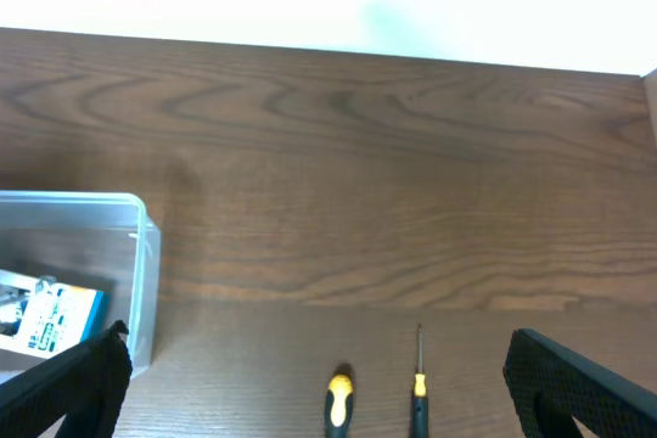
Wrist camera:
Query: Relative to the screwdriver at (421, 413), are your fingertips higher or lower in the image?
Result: The fingertips are higher in the image.
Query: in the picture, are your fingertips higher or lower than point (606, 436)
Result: The fingertips are higher in the picture.
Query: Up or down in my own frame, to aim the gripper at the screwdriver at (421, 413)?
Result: Move the gripper down.
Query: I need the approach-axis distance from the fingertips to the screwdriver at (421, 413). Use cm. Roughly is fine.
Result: Estimated 23 cm.
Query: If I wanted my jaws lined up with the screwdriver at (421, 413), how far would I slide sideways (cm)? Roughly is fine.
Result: Close to 12 cm right.
